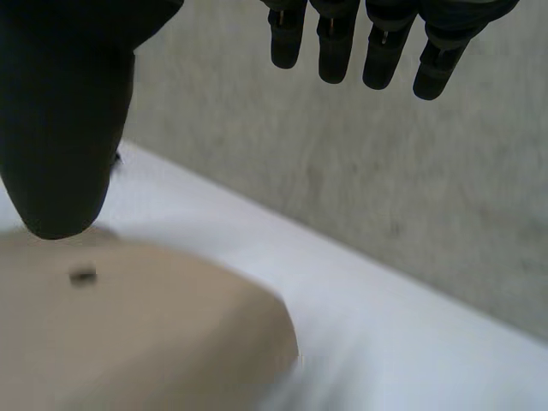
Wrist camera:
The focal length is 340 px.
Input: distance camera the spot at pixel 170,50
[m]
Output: It's roughly 0.809 m from the lens.
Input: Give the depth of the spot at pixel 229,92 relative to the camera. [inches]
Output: 29.3 in from the camera.
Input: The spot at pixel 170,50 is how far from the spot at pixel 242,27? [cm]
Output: About 20.6 cm.
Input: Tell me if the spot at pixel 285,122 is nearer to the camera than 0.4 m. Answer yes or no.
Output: No
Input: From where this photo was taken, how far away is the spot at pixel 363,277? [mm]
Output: It's roughly 543 mm from the lens.
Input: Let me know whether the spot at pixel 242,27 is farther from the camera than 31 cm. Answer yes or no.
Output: Yes
